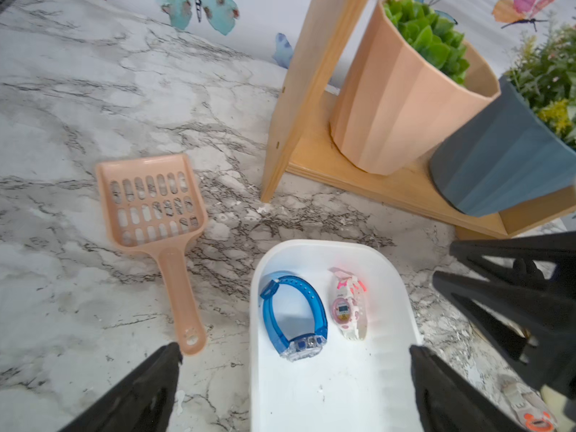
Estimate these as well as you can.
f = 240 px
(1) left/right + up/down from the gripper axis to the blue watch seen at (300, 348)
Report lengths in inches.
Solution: right by 0.3 in, down by 4.1 in
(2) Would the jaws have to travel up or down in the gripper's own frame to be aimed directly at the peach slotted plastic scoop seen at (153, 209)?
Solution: down
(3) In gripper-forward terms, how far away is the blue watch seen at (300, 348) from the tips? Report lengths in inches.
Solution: about 3.2 in
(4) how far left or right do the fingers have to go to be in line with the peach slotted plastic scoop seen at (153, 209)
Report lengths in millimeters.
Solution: left by 150 mm
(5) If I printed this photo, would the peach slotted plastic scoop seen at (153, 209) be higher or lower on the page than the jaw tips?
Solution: higher
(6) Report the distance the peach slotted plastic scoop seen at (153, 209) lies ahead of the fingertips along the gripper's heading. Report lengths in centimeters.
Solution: about 17.6 cm
